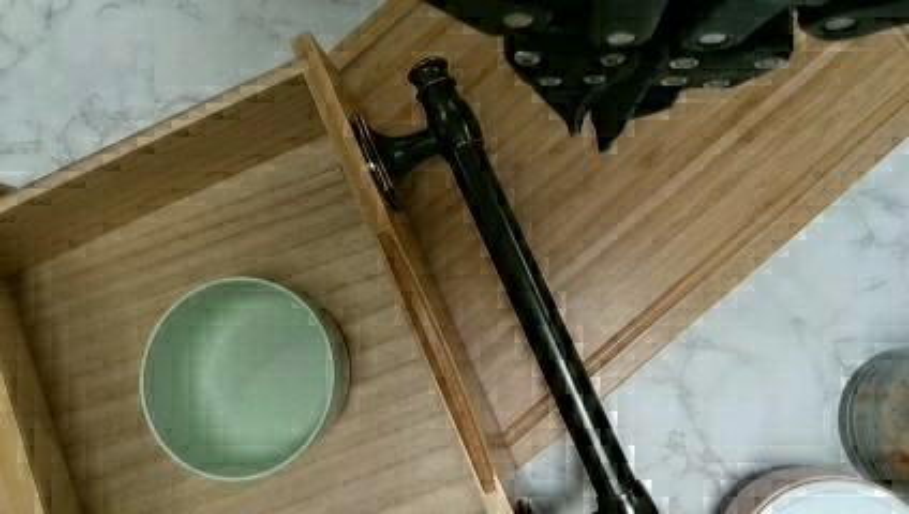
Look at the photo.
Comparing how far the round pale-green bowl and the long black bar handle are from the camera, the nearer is the long black bar handle.
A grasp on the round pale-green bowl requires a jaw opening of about 12 cm.
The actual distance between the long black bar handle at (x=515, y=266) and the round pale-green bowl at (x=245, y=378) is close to 19 cm.
